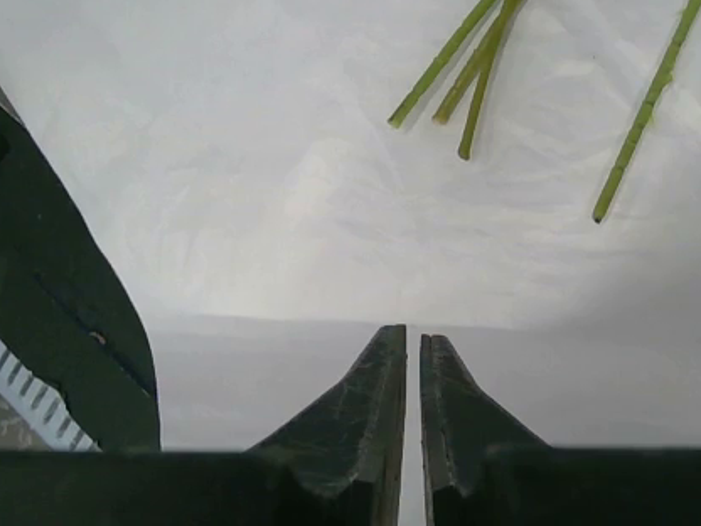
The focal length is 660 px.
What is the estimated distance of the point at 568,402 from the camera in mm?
270

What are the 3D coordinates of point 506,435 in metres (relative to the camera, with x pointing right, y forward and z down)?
(0.021, 0.085, 0.023)

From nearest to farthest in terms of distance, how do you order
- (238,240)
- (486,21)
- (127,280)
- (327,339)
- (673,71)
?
(673,71) < (486,21) < (327,339) < (238,240) < (127,280)

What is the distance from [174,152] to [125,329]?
9.7 centimetres

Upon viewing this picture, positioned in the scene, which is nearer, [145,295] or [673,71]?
[673,71]

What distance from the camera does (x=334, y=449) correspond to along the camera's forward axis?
82mm

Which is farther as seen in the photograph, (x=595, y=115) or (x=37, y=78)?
(x=37, y=78)

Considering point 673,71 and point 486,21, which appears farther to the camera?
point 486,21

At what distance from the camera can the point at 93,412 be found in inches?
14.46

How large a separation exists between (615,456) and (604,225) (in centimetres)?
25.0

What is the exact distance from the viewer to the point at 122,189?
1.196 ft

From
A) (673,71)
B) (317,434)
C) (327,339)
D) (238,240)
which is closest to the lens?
(317,434)

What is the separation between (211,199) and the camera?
342 mm

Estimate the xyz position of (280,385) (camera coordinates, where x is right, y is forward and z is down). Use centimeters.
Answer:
(-3.3, 32.2, 5.9)

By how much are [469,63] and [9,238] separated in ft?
0.906

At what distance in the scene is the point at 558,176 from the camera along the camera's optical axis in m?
0.274

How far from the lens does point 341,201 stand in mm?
314

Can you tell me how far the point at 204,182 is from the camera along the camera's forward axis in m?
0.344

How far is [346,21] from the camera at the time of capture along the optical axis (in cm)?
31.4

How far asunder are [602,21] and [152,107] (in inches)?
8.98

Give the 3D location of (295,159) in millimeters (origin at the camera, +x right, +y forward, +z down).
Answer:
(-26, 324, -50)

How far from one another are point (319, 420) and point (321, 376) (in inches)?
8.83

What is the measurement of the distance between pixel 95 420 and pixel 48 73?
194 millimetres
